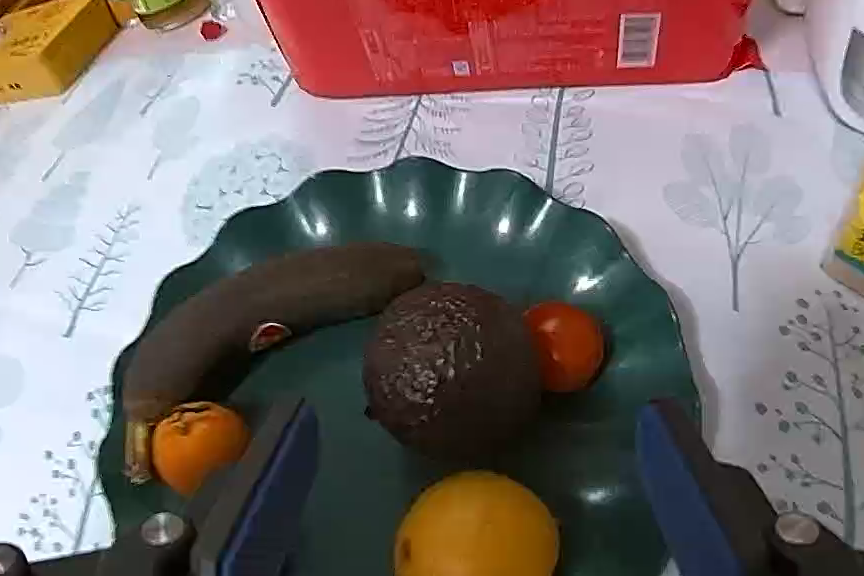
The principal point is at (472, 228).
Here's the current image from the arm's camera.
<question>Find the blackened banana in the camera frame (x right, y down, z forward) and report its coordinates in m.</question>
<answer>(-0.087, 0.024, 0.240)</answer>
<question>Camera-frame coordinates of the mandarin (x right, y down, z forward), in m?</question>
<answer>(-0.104, 0.073, 0.202)</answer>
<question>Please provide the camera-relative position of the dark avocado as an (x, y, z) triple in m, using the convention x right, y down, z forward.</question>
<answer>(-0.008, 0.038, 0.186)</answer>
